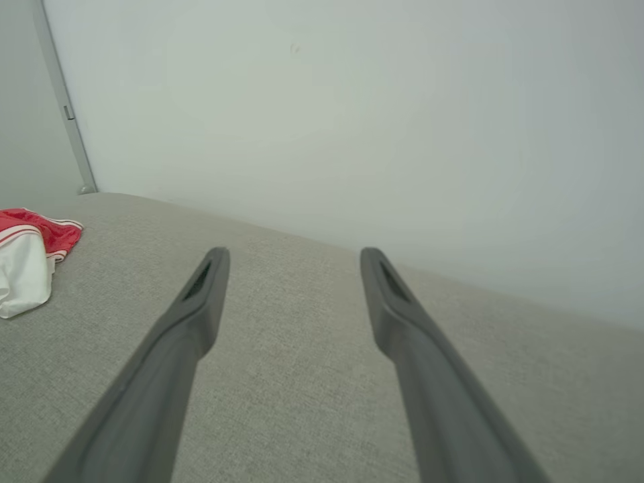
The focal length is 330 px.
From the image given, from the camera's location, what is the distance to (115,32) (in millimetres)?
643

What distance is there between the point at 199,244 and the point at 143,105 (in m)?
0.477

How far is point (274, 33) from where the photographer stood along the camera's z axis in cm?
53.2

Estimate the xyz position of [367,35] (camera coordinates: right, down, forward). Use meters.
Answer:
(0.067, -0.307, 0.488)

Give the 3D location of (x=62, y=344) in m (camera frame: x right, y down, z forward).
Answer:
(-0.237, 0.095, 0.272)

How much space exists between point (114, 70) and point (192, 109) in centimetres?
23.5

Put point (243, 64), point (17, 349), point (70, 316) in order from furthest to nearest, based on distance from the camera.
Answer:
point (243, 64) → point (70, 316) → point (17, 349)

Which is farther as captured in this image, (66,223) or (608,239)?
(608,239)

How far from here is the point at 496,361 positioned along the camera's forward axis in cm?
30.7

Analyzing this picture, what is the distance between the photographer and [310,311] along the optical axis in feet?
1.113

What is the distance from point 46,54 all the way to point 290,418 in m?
0.988

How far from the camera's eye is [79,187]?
86.9cm

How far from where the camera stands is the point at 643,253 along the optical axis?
0.484m

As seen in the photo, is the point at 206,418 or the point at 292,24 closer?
the point at 206,418

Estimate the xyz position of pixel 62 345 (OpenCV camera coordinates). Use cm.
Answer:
(-23.7, 9.5, 27.2)

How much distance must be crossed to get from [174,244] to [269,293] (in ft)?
0.568

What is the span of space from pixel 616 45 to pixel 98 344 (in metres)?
0.656

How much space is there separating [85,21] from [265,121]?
0.505m

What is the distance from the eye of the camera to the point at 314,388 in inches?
10.34

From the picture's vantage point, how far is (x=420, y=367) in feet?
0.233

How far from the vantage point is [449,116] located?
1.630 ft

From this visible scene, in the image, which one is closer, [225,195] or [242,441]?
[242,441]

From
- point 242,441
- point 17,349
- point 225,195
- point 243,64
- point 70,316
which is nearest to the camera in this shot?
point 242,441
